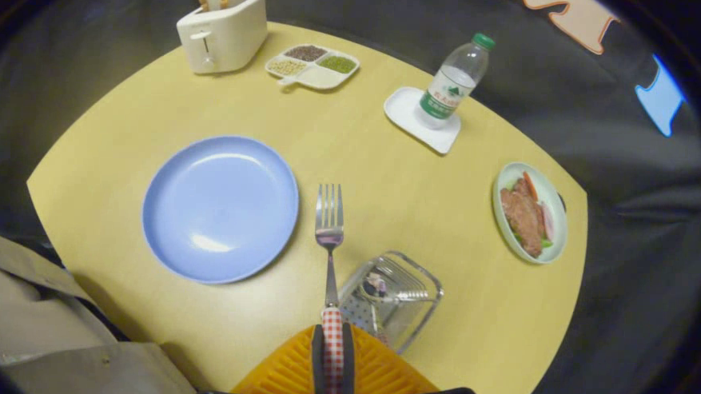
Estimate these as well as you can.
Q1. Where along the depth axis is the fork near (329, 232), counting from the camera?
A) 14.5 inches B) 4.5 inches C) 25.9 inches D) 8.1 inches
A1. D) 8.1 inches

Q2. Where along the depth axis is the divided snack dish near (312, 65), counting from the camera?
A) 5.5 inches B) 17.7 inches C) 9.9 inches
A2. B) 17.7 inches

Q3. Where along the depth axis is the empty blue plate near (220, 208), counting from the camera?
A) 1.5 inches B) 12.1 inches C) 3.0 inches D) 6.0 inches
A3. B) 12.1 inches

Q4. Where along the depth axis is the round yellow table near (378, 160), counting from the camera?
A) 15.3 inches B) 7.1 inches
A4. A) 15.3 inches

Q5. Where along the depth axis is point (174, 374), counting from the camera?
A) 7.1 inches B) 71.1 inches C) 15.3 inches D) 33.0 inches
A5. A) 7.1 inches

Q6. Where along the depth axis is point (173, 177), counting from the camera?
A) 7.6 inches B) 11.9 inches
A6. B) 11.9 inches

